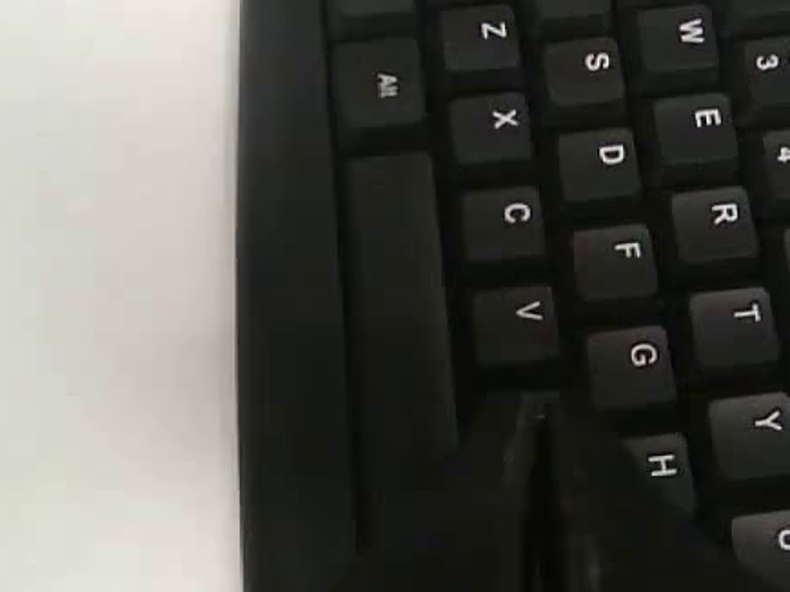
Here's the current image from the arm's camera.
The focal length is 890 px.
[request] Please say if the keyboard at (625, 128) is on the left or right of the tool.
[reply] right
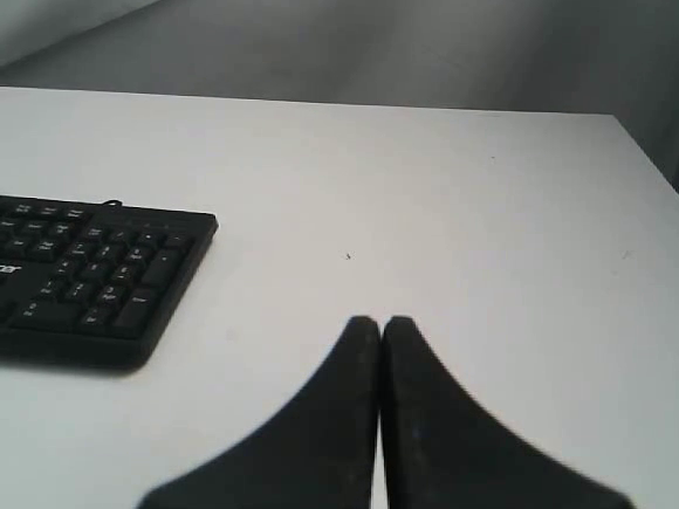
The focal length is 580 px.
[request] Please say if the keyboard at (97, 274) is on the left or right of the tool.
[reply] left
